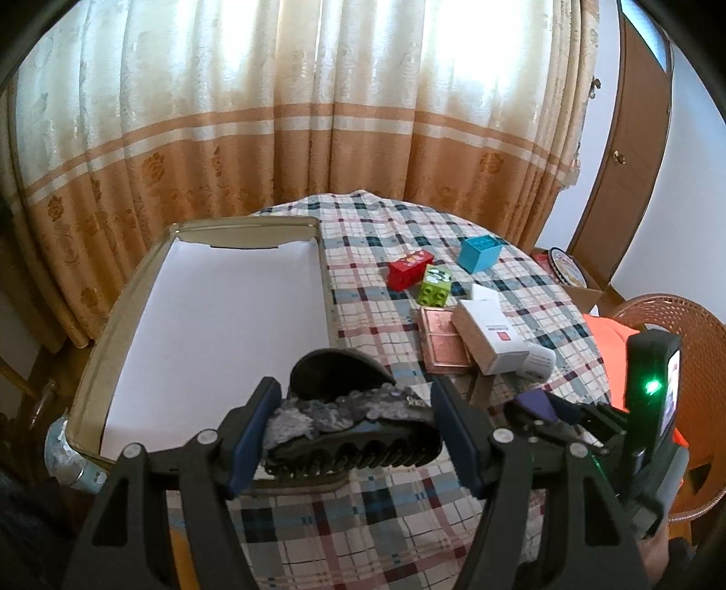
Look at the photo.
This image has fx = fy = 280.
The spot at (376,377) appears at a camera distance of 4.4 in.
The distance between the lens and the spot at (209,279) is 10.9 in.
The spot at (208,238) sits 12.1 in from the camera.
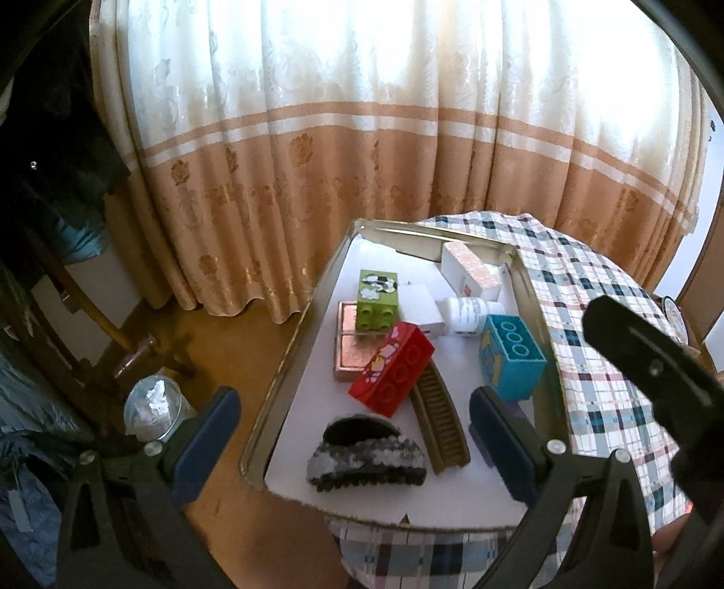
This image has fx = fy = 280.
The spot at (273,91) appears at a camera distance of 17.7 in.
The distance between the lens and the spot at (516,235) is 14.8 in.
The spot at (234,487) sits 24.9 in from the camera.
